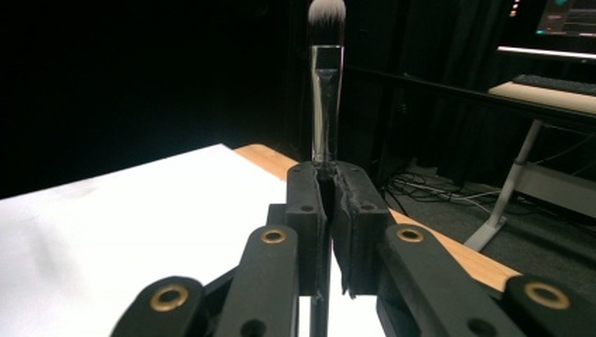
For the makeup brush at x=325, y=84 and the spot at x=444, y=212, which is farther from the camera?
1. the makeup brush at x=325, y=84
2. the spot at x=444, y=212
2
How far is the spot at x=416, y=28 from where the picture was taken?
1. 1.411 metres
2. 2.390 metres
1
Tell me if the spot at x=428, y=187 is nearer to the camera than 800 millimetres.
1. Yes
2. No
2
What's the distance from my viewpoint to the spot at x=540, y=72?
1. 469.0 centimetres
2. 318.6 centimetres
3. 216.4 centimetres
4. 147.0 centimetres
4
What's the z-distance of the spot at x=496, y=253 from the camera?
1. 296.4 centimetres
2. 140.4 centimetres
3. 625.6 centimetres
2
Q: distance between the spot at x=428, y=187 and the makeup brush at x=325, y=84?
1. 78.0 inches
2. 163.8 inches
1
